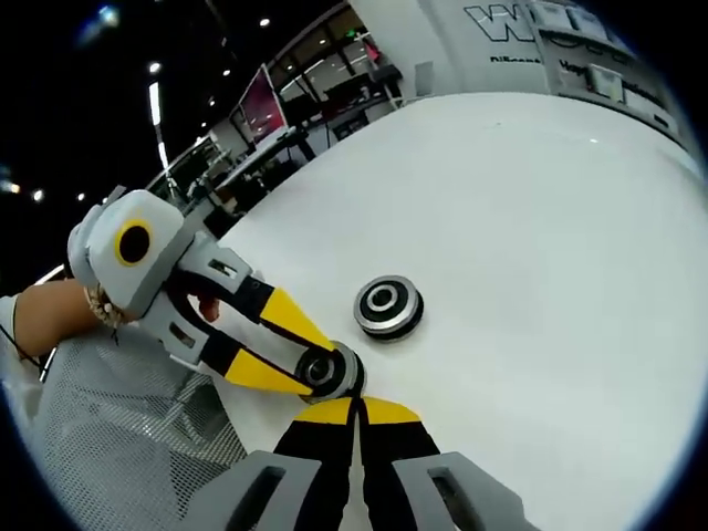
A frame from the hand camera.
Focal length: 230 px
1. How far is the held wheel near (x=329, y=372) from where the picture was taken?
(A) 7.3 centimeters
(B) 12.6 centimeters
B
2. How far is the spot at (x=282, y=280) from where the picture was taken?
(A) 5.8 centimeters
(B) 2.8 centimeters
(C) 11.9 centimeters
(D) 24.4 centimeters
D
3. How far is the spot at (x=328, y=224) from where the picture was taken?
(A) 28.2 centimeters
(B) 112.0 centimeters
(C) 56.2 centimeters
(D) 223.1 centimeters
A
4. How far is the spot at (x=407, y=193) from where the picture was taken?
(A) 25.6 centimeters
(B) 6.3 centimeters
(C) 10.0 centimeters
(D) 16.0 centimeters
A
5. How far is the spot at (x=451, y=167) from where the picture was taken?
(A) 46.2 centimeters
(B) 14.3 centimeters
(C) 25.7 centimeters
C
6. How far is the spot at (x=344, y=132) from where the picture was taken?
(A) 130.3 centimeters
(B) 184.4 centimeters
B
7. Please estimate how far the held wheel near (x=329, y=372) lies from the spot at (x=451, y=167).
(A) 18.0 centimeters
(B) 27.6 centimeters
B
